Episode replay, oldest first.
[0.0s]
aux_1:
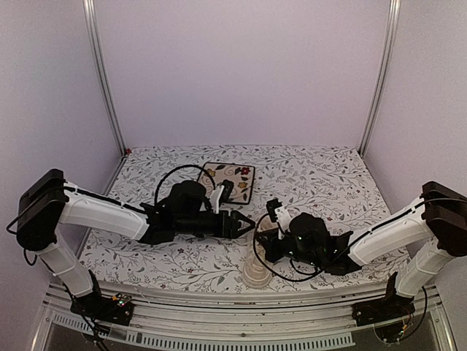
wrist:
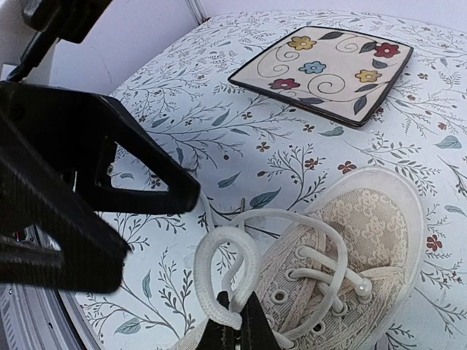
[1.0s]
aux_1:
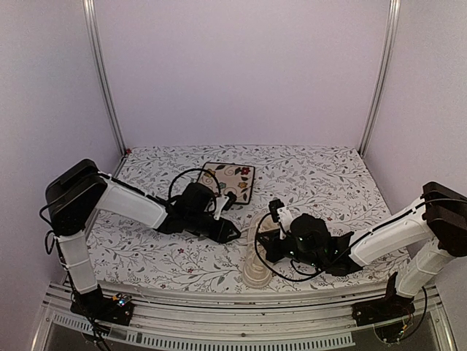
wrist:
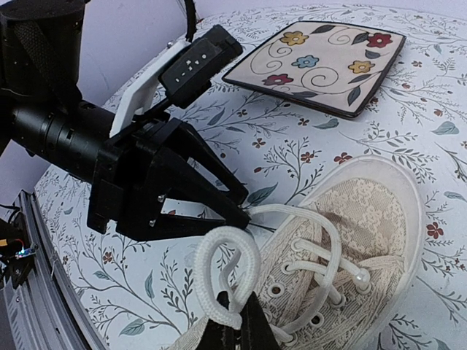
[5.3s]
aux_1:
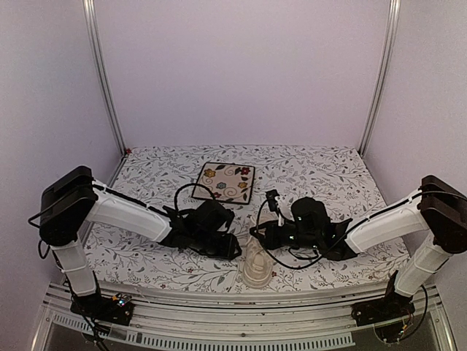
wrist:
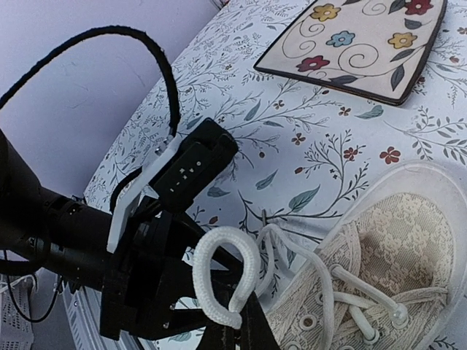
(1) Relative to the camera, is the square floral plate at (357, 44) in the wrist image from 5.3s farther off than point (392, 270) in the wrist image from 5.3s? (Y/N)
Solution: Y
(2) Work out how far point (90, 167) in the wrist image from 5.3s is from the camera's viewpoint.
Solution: 60.5 centimetres
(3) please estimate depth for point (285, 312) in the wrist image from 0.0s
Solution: 11.1 centimetres
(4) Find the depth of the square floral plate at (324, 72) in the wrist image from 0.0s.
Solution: 29.9 centimetres
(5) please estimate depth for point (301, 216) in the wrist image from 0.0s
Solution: 14.8 centimetres
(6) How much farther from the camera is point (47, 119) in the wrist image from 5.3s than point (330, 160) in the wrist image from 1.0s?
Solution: 27.2 centimetres
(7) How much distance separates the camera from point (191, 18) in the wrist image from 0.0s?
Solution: 70.4 centimetres
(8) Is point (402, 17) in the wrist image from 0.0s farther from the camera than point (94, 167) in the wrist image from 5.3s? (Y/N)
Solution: N
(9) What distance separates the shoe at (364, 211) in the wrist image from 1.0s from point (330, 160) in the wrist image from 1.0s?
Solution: 8.8 centimetres
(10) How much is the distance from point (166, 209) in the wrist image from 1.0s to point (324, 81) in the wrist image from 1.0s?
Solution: 23.7 centimetres
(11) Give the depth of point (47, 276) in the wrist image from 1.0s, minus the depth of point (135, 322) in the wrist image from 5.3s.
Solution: 14.6 centimetres
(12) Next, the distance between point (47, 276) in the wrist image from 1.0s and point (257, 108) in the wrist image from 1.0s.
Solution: 38.0 centimetres
